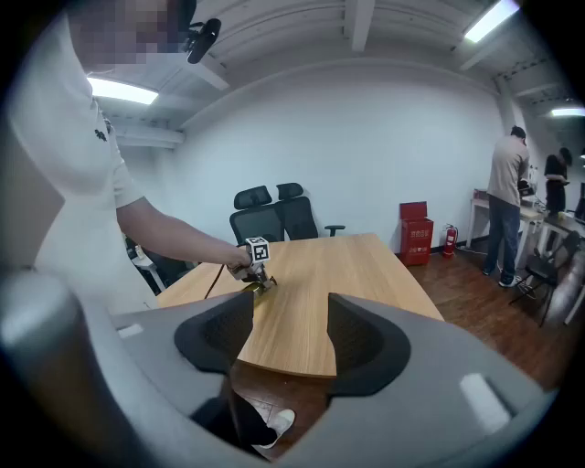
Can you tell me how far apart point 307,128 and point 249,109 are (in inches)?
27.72

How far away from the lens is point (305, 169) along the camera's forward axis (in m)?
1.36

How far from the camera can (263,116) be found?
1.22 metres

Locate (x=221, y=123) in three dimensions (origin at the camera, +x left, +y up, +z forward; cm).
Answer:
(85.6, 126.6, 127.8)

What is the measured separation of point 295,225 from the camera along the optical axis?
1.36 meters

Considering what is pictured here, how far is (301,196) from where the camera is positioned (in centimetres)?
142.0

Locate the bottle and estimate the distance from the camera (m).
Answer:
(257,291), 0.436 m

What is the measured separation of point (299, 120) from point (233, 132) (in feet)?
2.47

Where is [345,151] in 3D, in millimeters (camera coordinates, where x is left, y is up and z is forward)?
(-505, 799, 1227)

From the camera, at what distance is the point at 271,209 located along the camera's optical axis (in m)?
1.12

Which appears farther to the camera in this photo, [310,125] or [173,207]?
[173,207]

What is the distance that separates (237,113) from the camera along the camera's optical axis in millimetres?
1224

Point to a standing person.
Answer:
(508, 203)

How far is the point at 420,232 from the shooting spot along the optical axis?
1.15 m

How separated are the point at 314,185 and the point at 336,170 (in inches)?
10.65

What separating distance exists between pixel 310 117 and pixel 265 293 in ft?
5.13

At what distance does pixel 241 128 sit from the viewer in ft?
4.21

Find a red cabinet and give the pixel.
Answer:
[412, 231]
